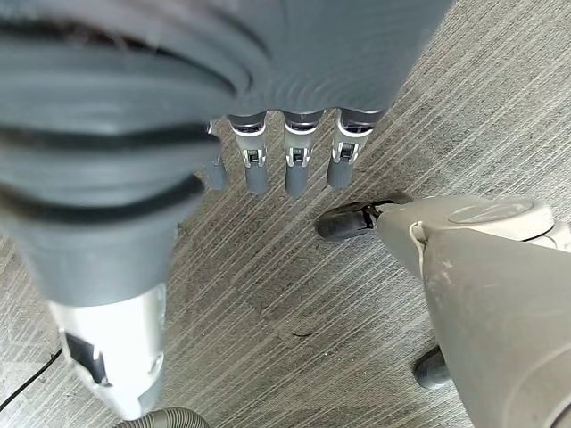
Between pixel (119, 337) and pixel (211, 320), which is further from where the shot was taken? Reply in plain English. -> Looks like pixel (211, 320).
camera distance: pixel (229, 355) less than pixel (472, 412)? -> No.
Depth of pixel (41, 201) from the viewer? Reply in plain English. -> It's about 42 millimeters away.
